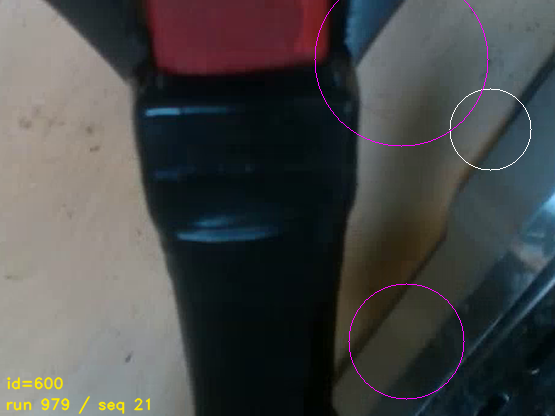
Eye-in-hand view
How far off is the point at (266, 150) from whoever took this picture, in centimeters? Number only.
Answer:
8.4
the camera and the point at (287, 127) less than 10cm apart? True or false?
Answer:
True
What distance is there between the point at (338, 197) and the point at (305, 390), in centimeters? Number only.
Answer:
3.3
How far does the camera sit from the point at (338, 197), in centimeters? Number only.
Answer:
8.6
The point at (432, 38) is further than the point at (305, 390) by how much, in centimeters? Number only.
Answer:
13.6
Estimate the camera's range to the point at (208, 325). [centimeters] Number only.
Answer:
9.9
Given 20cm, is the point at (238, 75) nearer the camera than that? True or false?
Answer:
True
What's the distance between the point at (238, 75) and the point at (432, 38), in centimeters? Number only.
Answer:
17.2
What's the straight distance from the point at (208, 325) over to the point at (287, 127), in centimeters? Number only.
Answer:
3.2
